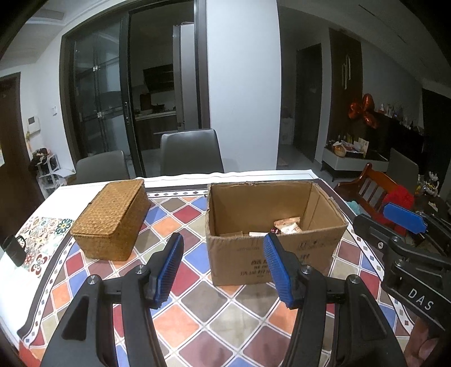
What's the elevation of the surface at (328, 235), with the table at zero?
136 millimetres
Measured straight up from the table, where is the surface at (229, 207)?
95 millimetres
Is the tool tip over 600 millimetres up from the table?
no
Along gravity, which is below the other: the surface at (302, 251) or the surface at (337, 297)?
the surface at (302, 251)
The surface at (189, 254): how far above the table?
0 millimetres
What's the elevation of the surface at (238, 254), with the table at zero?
112 millimetres
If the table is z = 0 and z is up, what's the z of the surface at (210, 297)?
0 millimetres
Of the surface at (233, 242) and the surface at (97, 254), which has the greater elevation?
the surface at (233, 242)
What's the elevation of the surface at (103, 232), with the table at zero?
94 millimetres
